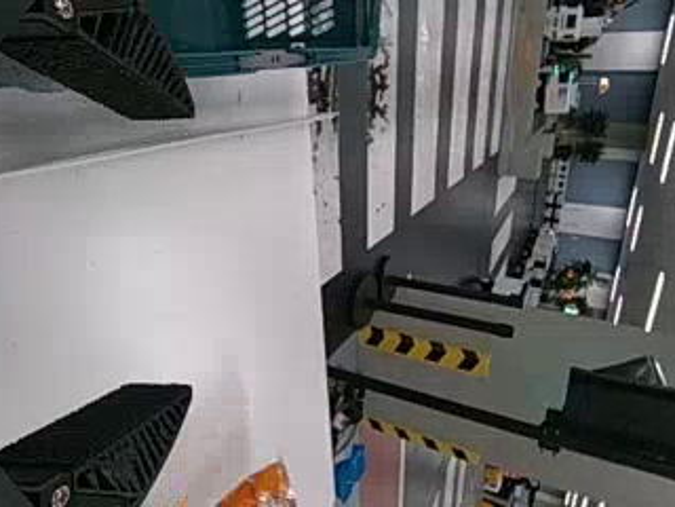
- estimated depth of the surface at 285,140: 0.58 m
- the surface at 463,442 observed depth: 2.66 m
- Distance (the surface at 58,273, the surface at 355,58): 0.29 m
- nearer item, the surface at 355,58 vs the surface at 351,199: the surface at 355,58
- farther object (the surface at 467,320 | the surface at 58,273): the surface at 467,320
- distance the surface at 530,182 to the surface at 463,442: 9.01 m
